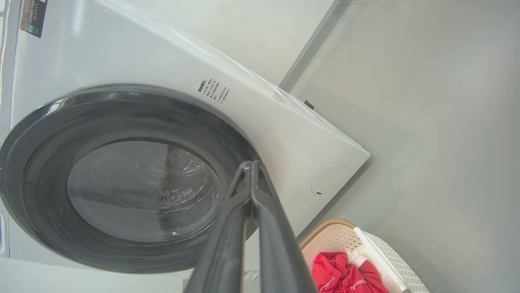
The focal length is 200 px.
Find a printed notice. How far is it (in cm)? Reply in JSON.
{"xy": [212, 88], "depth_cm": 34.8}
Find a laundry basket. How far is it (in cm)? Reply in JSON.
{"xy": [336, 236], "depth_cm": 47.3}
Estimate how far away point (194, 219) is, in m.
0.518
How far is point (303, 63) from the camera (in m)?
1.043
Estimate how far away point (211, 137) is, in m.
0.345
